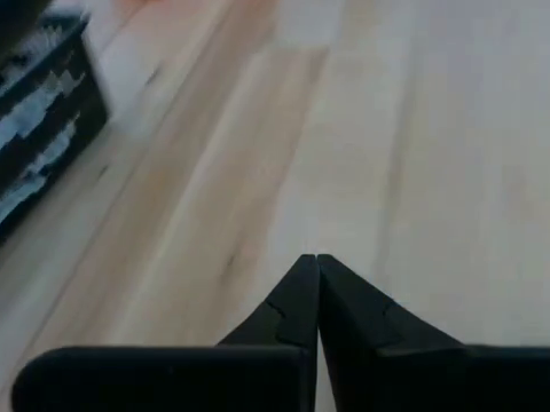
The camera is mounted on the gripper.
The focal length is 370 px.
Q: Guess how far point [359, 240] is from the lens. Report lengths in inches. Tell me briefly.
A: Close to 5.7 inches.
Q: Work out how far point [171, 252] is from point [80, 237]. Report lengths in inches. Tell me briefly.
A: About 2.0 inches, straight-line.
Q: I'd like the distance from the camera to point [545, 270]. Report lengths in inches. Answer in a sentence.
A: It's about 4.9 inches away.
Q: Estimate the camera's range to point [80, 237]. Report lengths in inches. Answer in a sentence.
A: Point [80, 237] sits about 7.0 inches away.
Q: Would you say point [432, 270] is behind point [214, 201], depth-wise, from the camera's view?
A: No.
